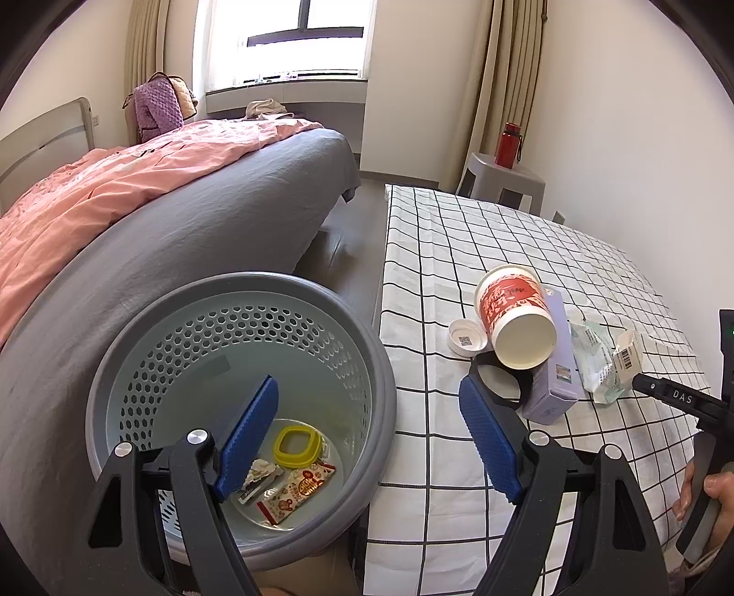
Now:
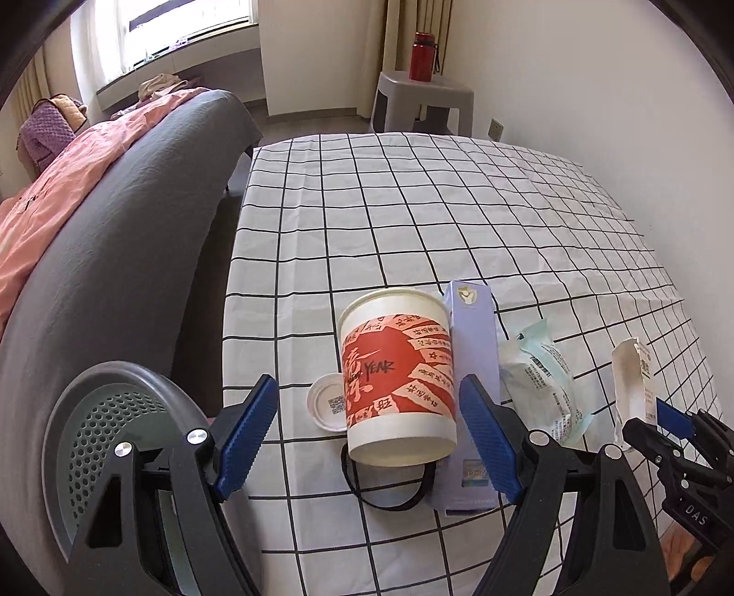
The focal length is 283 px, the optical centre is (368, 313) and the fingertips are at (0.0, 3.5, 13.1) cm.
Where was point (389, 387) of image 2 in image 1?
[523, 296]
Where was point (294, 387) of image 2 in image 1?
[436, 324]
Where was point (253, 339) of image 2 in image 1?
[407, 291]
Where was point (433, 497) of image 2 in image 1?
[531, 399]
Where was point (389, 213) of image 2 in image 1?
[491, 251]
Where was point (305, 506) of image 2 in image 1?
[440, 400]
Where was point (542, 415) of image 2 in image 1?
[593, 365]
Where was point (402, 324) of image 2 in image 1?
[524, 278]
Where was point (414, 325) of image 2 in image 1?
[529, 280]
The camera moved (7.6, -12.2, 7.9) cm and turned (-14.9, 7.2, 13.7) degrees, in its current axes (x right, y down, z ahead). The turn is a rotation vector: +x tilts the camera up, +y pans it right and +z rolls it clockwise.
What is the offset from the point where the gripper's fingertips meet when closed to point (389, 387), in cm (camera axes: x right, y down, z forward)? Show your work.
In image 1: (523, 296)
Lens distortion: large, but it mostly cancels out here
Without the rotation = (523, 296) rotated by (14.9, -7.2, -13.7) degrees = (471, 190)
Parallax in y = 190 - 387 = -197 px
Pixels from centre = 190 - 313 = -123 px
Depth = (focal length * move down - pixels from centre * move ahead) / parallax = (283 * (-12.2) - (-123) * 7.9) / (-197) = (-3452.6 - (-971.7)) / (-197) = -2480.9 / (-197) = 12.6 cm
Right of the camera = (x - centre x) * depth / focal length = (389 - 368) * 12.6 / 283 = 0.9 cm
Down from the camera = (y - centre y) * depth / focal length = (387 - 313) * 12.6 / 283 = 3.3 cm
From the fingertips = (right, down, depth) - fingertips = (0.9, 3.3, 12.6) - (0.0, 3.5, 13.1) = (0.9, -0.2, -0.5) cm
Between the fingers? yes
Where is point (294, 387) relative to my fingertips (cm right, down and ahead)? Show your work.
In image 1: (436, 324)
Lens distortion: small
Without the rotation = (436, 324) rotated by (14.9, -7.2, -13.7) degrees = (393, 238)
Parallax in y = 238 - 387 = -149 px
Pixels from centre = 238 - 313 = -75 px
Depth = (focal length * move down - pixels from centre * move ahead) / parallax = (283 * (-12.2) - (-75) * 7.9) / (-149) = (-3452.6 - (-592.5)) / (-149) = -2860.1 / (-149) = 19.2 cm
Right of the camera: about -5.2 cm
Down from the camera: about 5.3 cm
From the fingertips = (right, down, depth) - fingertips = (-5.2, 5.3, 19.2) - (0.0, 3.5, 13.1) = (-5.2, 1.8, 6.1) cm
Between the fingers? no
